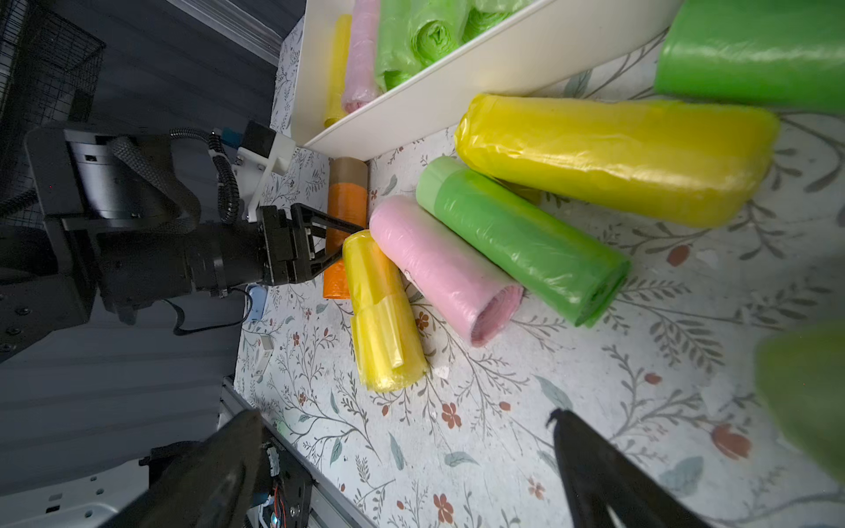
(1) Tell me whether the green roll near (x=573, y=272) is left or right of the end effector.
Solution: Right
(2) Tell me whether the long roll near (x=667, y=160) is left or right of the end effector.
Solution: Right
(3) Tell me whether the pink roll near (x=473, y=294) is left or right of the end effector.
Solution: Right
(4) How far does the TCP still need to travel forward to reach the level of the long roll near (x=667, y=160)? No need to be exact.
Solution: 7 centimeters
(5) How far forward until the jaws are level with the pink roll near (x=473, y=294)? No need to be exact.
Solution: 9 centimeters
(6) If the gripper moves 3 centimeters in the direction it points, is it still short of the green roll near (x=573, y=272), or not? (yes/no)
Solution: Yes
